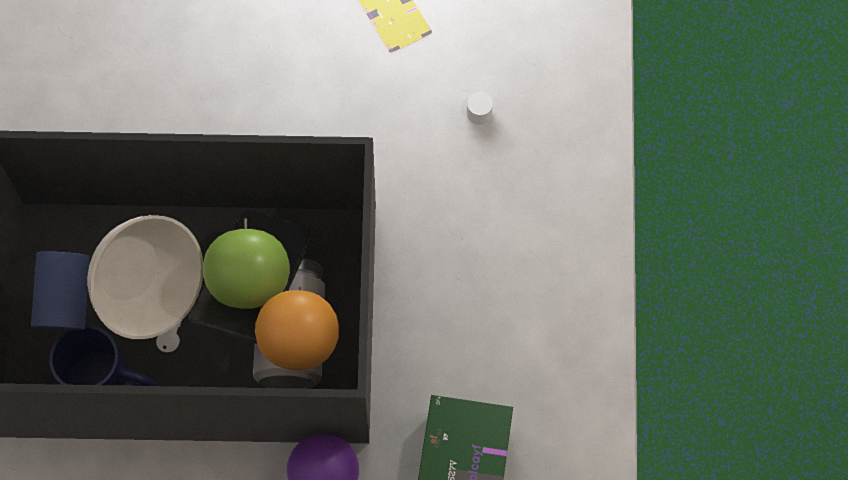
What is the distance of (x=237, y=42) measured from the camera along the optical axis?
1.809 m

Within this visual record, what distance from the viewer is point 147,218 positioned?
152.2cm

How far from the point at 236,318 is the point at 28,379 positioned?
0.820ft

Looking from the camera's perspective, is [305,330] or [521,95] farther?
[521,95]

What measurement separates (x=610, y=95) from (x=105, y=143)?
1.821ft

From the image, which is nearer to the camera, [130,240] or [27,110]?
[130,240]

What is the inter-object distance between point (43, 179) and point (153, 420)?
28.5cm

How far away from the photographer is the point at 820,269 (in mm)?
2630

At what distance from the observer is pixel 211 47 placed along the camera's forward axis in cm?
180.6

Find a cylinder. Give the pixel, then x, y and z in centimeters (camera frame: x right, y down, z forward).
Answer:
(60,290), at (-34.4, 4.8, 155.2)

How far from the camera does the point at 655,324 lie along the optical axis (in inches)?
102.11

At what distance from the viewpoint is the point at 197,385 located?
1663 millimetres

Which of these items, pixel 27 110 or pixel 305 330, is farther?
pixel 27 110

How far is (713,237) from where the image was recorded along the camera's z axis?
8.688 feet

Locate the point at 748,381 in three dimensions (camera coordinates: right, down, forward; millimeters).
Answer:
(507, 221, 2561)

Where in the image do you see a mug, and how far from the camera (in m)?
(92,360), 1.668 m

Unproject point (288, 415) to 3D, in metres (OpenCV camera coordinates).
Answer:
(-0.128, 0.166, 1.550)

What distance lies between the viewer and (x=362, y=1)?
1.828 metres

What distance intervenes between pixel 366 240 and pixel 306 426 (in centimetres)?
19.5
